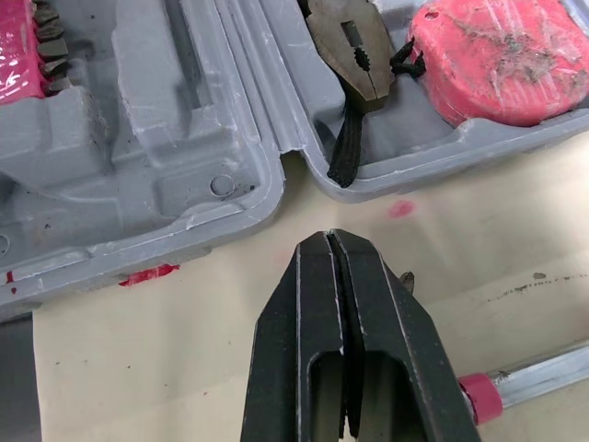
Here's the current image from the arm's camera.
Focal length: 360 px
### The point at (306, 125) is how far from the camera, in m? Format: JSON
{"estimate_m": 0.113}

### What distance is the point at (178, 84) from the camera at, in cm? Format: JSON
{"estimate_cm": 11.9}

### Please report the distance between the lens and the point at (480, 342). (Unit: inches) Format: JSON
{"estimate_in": 4.3}

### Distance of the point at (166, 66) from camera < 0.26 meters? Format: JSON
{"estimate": true}

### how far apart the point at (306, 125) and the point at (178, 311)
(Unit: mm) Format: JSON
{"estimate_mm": 70}

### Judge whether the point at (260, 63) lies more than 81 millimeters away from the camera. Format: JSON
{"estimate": true}

